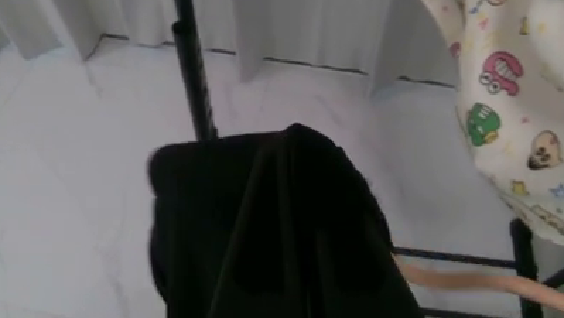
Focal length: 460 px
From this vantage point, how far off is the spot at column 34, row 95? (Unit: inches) 55.2
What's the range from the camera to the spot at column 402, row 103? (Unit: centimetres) 143.7
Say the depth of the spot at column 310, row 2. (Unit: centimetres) 131.1
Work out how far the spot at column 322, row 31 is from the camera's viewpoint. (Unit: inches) 54.8
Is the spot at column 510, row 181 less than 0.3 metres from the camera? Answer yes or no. no
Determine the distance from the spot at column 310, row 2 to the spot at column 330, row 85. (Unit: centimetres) 27.4
